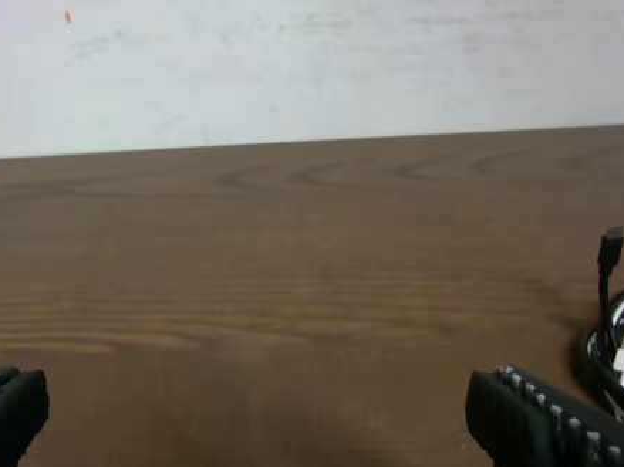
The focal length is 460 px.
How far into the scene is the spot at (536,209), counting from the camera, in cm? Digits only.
47.2
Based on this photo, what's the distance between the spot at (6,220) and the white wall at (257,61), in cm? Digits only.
33.4
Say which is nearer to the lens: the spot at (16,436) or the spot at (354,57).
spot at (16,436)
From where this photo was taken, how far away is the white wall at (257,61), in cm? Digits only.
55.1
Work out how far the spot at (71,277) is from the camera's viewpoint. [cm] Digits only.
36.9
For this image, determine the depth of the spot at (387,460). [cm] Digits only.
25.2
